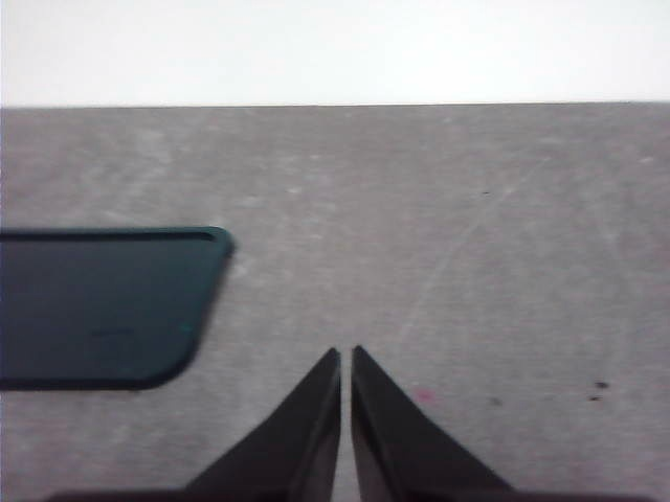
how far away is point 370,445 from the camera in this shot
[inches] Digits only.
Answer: 3.6
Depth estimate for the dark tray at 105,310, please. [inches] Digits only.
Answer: 12.3
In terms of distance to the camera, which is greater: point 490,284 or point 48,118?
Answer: point 48,118
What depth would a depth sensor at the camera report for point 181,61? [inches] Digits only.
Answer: 25.2
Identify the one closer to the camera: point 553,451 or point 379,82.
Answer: point 553,451
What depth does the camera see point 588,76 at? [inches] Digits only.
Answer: 25.3
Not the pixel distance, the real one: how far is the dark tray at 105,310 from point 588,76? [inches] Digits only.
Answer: 25.6
